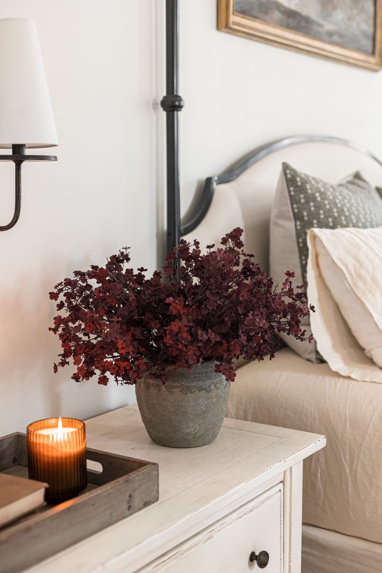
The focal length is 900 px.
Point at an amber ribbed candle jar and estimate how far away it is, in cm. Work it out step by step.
Position in the image: (57, 456)
Opposite edges: (51, 418), (64, 500)
Size in the image = √((64 - 51)² + (500 - 418)²) = 83 px
Real size ≈ 12.0 cm
Distance from the camera = focal length · real size / size in the image = 900 · 12.0 / 83 = 130.1 cm
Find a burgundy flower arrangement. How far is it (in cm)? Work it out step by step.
Position in the image: (175, 314)
Opposite edges: (51, 328), (306, 298)
Size in the image = √((306 - 51)² + (328 - 298)²) = 257 px
Real size ≈ 42.4 cm
Distance from the camera = focal length · real size / size in the image = 900 · 42.4 / 257 = 148.5 cm
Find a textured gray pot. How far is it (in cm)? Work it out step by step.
Position in the image: (184, 406)
Opposite edges: (142, 419), (228, 391)
Size in the image = √((228 - 142)² + (419 - 391)²) = 90 px
Real size ≈ 15.2 cm
Distance from the camera = focal length · real size / size in the image = 900 · 15.2 / 90 = 152.0 cm
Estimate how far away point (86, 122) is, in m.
1.757
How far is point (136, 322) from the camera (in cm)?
151.1
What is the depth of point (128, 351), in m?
1.416
